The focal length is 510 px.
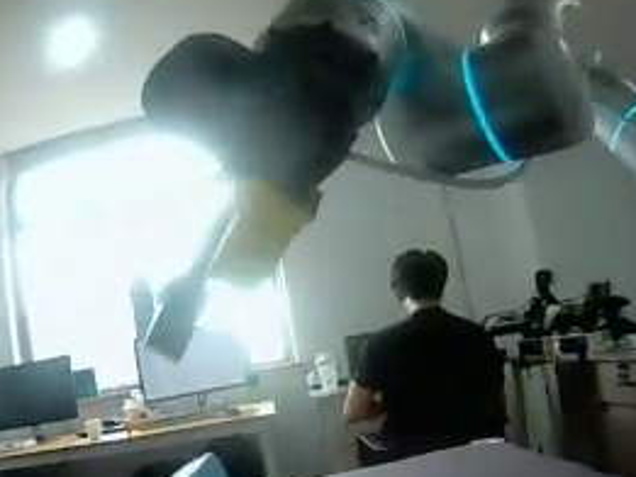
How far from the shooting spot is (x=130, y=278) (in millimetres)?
2653

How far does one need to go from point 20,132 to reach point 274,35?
2.84 metres

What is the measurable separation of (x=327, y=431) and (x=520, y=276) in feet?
4.69

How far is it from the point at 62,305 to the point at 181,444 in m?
1.15

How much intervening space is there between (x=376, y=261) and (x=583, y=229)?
1336 mm

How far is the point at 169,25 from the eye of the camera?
2.17 meters

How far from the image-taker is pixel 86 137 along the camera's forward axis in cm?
281.9

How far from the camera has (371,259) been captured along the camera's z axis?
2815 millimetres

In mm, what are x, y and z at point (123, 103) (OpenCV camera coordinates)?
(-1041, -803, 2652)

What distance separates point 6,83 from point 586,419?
2984 millimetres

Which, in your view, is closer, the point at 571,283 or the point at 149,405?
the point at 149,405

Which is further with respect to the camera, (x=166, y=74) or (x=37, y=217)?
(x=37, y=217)

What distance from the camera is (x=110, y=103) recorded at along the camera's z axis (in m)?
2.62

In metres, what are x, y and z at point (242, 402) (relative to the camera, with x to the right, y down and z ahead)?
(-0.372, 0.799, 2.401)

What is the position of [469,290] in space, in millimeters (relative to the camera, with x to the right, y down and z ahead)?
(858, 270, 2833)

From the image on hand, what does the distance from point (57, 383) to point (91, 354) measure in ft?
1.10

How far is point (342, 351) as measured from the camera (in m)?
2.66

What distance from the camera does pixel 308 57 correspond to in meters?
0.28

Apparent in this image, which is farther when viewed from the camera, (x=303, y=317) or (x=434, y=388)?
(x=303, y=317)

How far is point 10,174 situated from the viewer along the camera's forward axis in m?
2.75

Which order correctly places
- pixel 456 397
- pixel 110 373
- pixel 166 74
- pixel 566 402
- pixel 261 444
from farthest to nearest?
1. pixel 110 373
2. pixel 261 444
3. pixel 566 402
4. pixel 456 397
5. pixel 166 74

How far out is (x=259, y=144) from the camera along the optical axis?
0.26m

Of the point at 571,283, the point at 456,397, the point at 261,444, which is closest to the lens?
the point at 456,397
